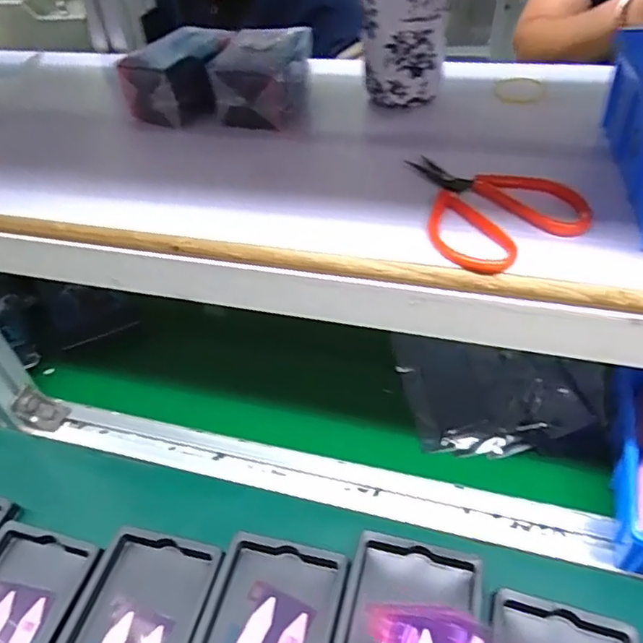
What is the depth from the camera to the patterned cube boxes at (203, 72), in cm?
48.6
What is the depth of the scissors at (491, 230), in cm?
36.5
